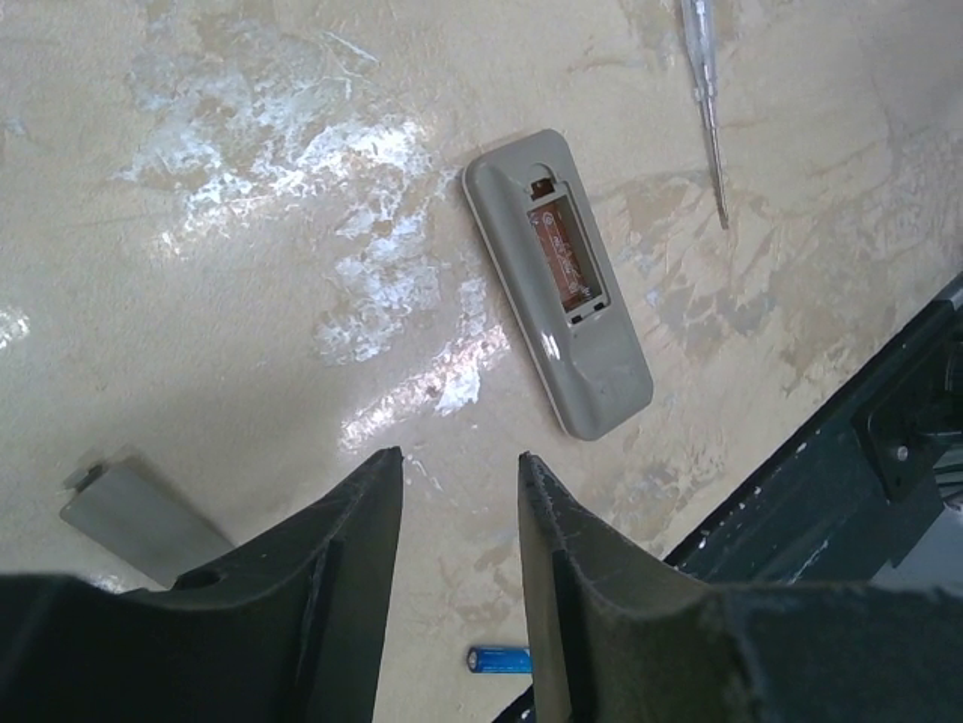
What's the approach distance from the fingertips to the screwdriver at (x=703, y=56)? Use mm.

The approach depth from the fingertips to the screwdriver at (x=703, y=56) is about 236 mm.

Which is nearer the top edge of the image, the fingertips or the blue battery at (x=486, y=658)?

The fingertips are nearer the top of the image than the blue battery at (x=486, y=658).

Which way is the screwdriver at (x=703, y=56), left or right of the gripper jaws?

To reach the screwdriver at (x=703, y=56), the hand has to go right.

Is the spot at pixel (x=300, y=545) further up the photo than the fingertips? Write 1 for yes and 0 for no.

0.

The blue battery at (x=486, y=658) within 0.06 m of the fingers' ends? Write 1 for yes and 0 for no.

0

